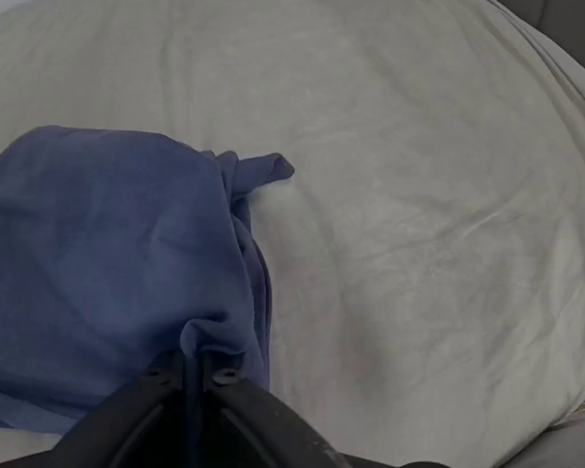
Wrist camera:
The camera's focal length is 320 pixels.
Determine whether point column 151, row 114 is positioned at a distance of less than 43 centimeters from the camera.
Yep.
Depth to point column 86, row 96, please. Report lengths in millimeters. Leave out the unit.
238
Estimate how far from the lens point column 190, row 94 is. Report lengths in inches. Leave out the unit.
10
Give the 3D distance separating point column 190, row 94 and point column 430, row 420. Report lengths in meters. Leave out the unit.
0.28
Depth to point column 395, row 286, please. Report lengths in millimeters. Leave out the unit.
169
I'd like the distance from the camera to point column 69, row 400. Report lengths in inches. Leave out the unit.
4
